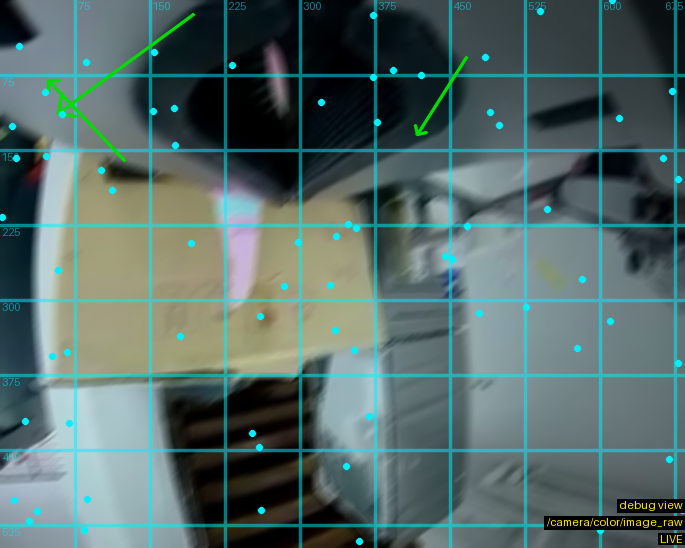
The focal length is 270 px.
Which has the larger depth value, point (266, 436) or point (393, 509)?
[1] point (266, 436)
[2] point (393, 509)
[1]
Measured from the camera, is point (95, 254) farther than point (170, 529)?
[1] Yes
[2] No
[2]
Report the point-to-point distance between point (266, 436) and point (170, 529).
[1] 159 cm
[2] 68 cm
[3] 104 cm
[3]
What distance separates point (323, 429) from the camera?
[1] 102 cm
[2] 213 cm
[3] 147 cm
[1]
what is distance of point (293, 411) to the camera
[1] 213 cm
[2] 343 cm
[1]
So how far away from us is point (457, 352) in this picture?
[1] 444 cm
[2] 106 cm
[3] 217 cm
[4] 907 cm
[2]
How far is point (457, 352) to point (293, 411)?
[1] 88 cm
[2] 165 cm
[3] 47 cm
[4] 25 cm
[2]
